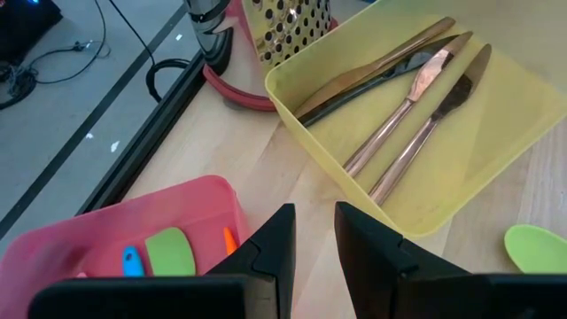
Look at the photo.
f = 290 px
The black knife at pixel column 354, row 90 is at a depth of 31 centimetres.
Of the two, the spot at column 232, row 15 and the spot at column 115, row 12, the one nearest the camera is the spot at column 232, row 15.
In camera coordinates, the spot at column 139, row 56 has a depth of 166 centimetres.
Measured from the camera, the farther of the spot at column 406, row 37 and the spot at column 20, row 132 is the spot at column 20, row 132.
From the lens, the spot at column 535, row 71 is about 29 centimetres away.
